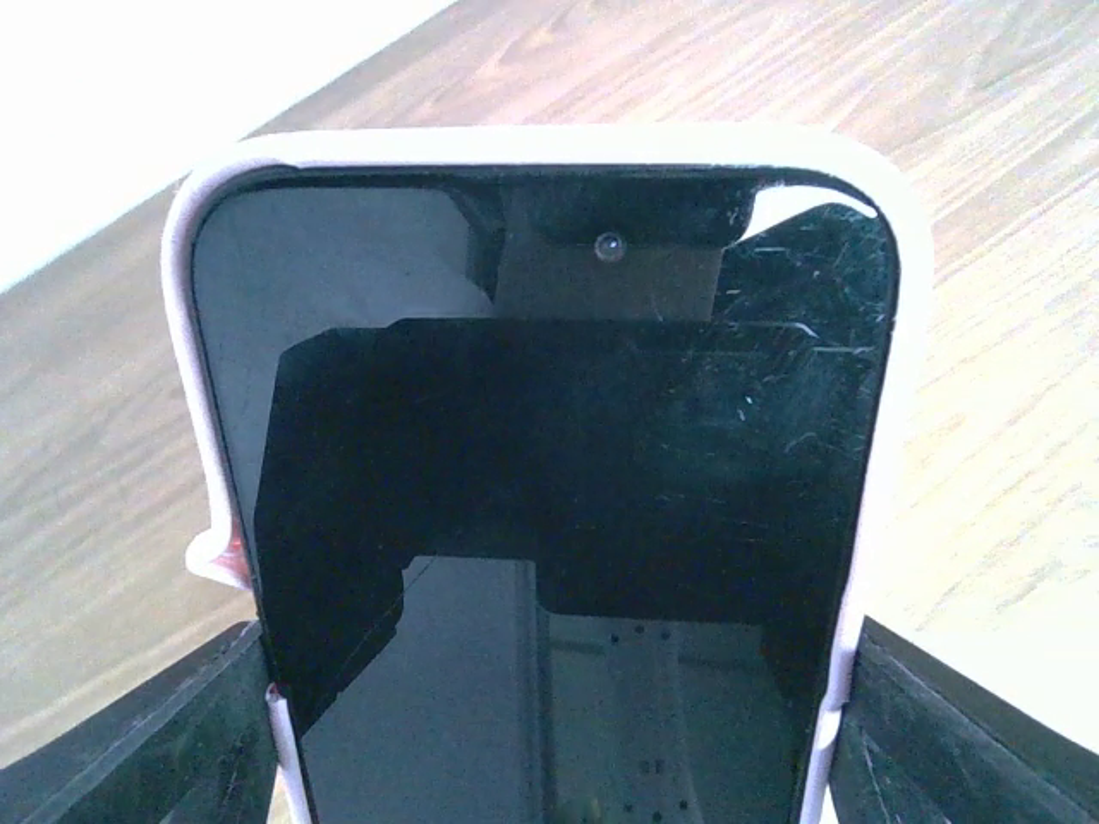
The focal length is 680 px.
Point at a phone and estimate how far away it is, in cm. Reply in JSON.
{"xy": [543, 393], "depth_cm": 6.8}
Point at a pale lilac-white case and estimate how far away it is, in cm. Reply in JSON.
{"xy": [734, 146], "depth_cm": 5.9}
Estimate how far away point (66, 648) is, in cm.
33.1
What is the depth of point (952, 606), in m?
0.287
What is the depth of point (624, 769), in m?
0.084
